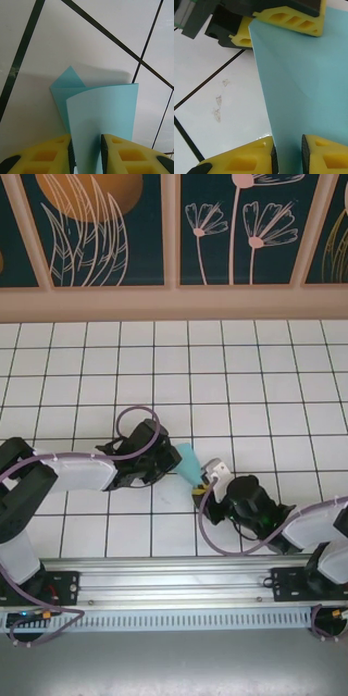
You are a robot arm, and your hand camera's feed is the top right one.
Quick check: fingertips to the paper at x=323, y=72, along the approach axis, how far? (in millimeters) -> 55
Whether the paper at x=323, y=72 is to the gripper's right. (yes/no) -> Yes
